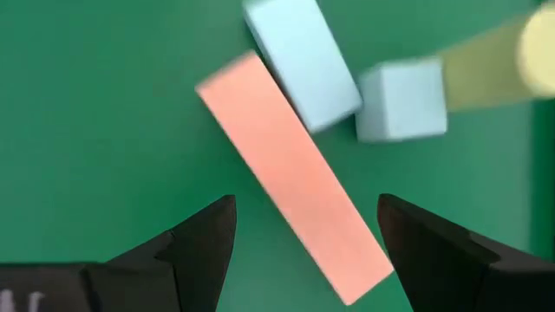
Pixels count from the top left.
Distance from the fingertips to the yellow cylinder seen at 499,65: 85 mm.
Measured from the camera, the pale mint block seen at 401,115 is 120 mm away.
The side-to-side move that centers the gripper on the pale mint block seen at 401,115 is 42 mm right.
To aim directly at the pale mint block seen at 401,115, the end effector must shift, in its own camera frame, up.
